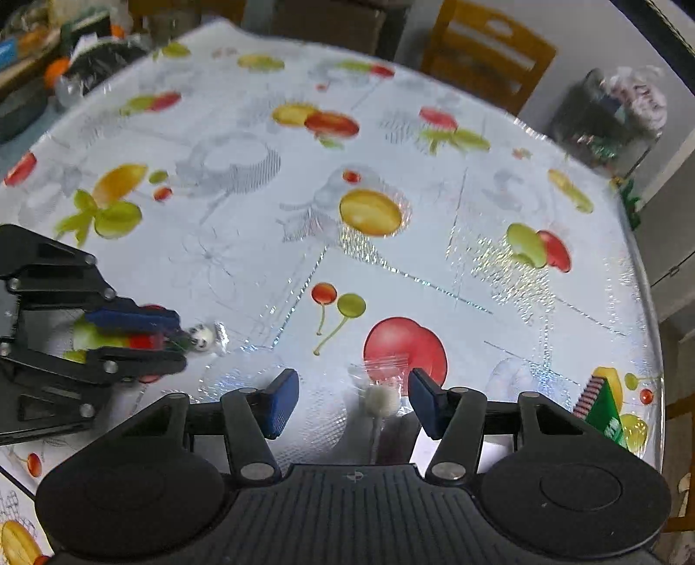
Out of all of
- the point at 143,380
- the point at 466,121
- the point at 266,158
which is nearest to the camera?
the point at 143,380

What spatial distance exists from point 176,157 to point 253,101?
132 millimetres

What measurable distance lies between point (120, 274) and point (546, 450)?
262 mm

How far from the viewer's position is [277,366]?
19.1 centimetres

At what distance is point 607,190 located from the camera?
40.6 cm

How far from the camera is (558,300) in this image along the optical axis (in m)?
0.267

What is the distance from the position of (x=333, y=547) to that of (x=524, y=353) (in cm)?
23.6

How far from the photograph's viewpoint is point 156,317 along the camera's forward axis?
165 millimetres

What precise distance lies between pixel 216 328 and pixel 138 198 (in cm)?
15.2

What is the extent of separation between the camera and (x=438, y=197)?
0.296 meters

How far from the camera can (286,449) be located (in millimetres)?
168

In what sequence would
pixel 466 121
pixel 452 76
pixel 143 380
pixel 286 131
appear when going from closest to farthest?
1. pixel 143 380
2. pixel 286 131
3. pixel 466 121
4. pixel 452 76

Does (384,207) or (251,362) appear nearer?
(251,362)

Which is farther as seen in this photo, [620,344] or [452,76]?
[452,76]

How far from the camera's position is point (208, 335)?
0.611ft

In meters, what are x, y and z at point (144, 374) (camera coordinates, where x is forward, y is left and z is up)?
(0.147, 0.115, -0.042)

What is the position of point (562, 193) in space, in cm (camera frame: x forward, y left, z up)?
(36.9, -29.0, 14.7)

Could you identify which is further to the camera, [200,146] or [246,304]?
[200,146]

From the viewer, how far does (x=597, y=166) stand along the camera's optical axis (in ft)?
3.031

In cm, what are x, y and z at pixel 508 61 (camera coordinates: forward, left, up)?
(81.1, -53.4, 82.8)

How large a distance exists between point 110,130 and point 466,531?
1.500 feet

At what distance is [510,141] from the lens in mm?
404

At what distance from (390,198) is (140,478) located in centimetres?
27.6
